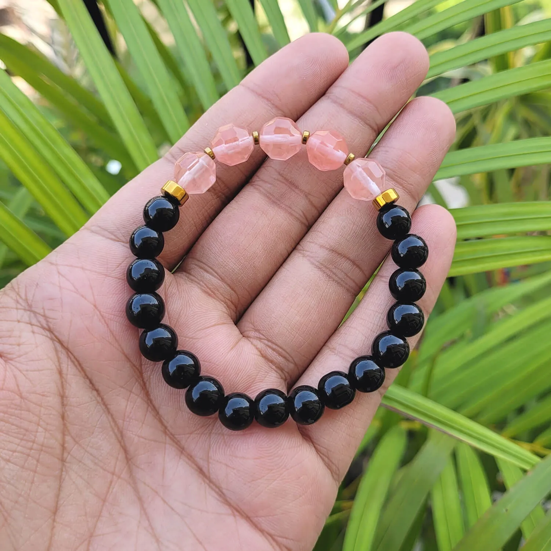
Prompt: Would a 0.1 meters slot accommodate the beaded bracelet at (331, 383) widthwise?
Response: yes

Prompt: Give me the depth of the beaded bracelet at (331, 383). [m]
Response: 0.16

